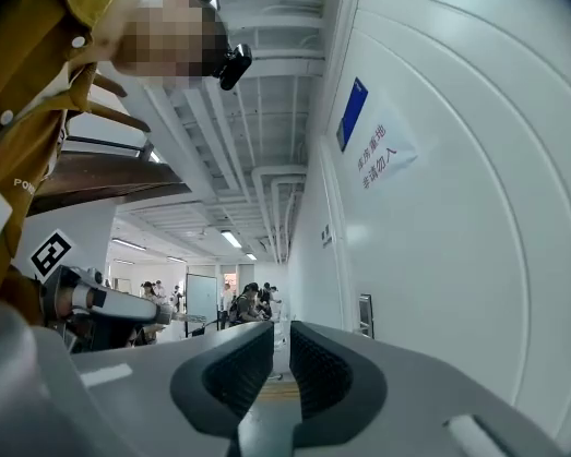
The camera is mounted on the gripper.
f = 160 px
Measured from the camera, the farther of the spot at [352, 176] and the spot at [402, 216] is the spot at [352, 176].
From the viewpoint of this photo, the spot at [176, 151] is 1.26 m away.
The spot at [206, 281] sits 2.64 m from the camera.
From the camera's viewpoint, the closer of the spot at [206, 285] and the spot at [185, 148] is the spot at [185, 148].
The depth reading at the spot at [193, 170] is 1.53 m.
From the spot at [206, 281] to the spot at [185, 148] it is 2.19 m.
